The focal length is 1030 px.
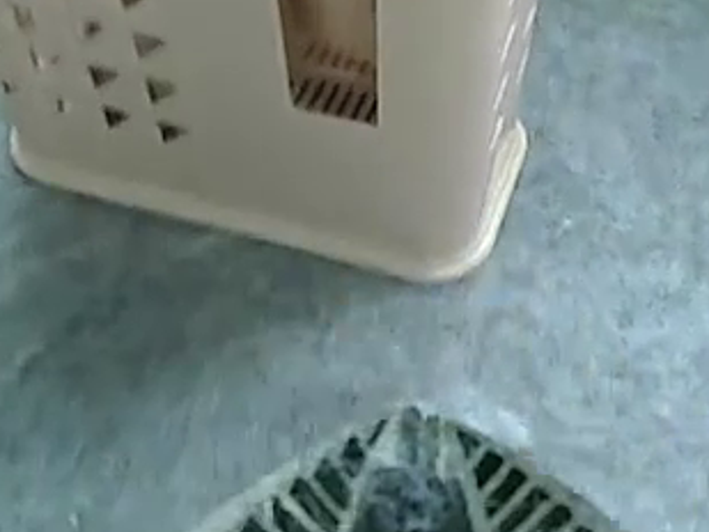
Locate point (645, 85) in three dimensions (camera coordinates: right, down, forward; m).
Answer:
(0.096, -0.060, 0.331)

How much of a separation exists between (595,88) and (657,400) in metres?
0.116

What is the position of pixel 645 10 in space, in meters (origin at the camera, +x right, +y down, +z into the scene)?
(0.102, -0.091, 0.354)

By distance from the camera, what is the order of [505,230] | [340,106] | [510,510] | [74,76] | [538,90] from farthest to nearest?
[538,90] → [505,230] → [74,76] → [340,106] → [510,510]

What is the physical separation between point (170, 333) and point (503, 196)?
0.100 metres

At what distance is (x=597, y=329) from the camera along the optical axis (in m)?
0.274

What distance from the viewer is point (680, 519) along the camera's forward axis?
241mm

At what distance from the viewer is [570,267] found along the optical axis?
287 millimetres

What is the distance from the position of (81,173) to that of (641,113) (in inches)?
6.71

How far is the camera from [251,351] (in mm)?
273

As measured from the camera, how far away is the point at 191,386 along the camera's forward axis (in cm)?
26.7

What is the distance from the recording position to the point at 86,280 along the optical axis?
288 millimetres

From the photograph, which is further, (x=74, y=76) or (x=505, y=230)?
(x=505, y=230)

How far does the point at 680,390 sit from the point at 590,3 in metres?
0.157

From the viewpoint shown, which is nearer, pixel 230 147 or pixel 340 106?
pixel 340 106

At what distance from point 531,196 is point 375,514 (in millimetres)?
201

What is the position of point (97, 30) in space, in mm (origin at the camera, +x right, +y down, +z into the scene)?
(-60, -56, 253)

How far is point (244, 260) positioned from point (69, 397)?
5.7 centimetres

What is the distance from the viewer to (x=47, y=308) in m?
0.283

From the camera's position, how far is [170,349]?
27.4 centimetres

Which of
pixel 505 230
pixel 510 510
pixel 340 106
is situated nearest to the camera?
pixel 510 510

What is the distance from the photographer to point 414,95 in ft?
0.758

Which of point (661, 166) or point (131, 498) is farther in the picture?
point (661, 166)
